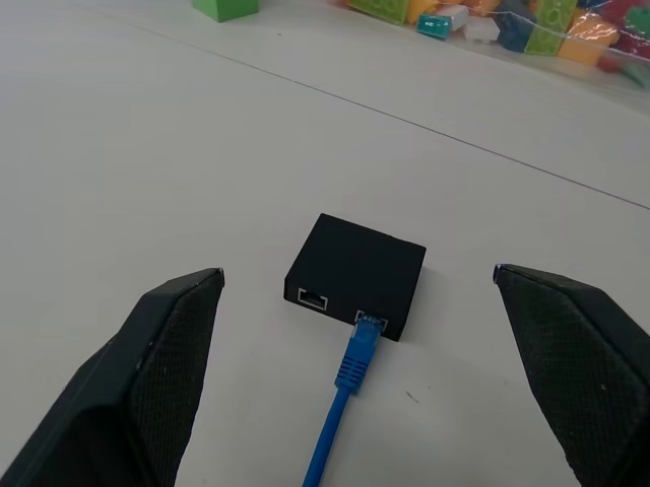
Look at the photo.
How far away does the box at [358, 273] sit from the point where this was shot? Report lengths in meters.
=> 0.164
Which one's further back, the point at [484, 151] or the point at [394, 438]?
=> point at [484, 151]
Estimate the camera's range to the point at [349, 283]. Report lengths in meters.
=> 0.160
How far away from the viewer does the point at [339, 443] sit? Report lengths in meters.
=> 0.133
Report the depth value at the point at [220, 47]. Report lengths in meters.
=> 0.330
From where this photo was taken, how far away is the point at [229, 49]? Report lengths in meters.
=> 0.328
